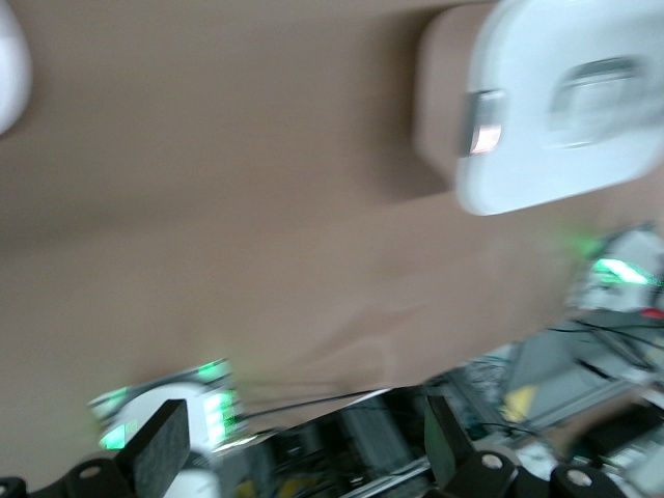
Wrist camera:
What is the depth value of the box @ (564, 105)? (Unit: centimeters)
43.6 cm
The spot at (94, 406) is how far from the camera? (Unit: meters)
0.610 m
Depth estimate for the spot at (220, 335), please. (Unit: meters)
0.630 m
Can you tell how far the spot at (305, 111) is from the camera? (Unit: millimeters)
493 mm
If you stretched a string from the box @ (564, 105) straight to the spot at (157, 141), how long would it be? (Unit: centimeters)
45.2 cm
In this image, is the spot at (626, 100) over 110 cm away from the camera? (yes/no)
no
